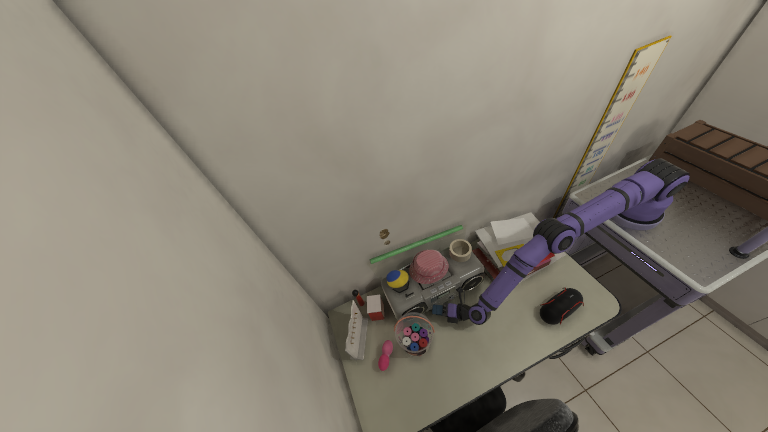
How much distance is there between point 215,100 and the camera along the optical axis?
22.65 inches

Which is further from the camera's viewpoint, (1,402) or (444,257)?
(444,257)

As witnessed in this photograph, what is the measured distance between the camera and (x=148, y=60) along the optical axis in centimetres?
49.3

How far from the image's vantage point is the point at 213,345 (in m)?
0.428

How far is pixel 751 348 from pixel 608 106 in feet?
5.743

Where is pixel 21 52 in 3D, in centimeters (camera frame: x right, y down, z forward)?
(-42.5, -19.2, 31.8)

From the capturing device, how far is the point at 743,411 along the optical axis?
1410mm

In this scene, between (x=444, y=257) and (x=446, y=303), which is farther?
(x=444, y=257)

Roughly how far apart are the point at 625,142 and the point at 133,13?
1956 mm

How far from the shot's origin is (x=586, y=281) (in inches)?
48.59

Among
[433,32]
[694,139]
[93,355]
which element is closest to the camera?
[93,355]

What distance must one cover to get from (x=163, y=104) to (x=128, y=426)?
1.801 feet

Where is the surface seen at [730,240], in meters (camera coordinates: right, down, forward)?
(1.329, 0.094, 1.042)

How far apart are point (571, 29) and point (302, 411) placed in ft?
4.211

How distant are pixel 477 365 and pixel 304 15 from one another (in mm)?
1259

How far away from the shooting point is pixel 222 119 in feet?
1.983

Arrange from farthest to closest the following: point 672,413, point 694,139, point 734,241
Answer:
1. point 672,413
2. point 694,139
3. point 734,241

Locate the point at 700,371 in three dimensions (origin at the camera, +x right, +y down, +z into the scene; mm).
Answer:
(1793, 881, 1539)

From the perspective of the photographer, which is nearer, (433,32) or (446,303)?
(433,32)

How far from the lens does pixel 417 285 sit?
1195mm

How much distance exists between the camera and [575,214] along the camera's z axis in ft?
3.223

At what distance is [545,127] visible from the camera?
3.548 feet

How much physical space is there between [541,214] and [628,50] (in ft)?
2.841
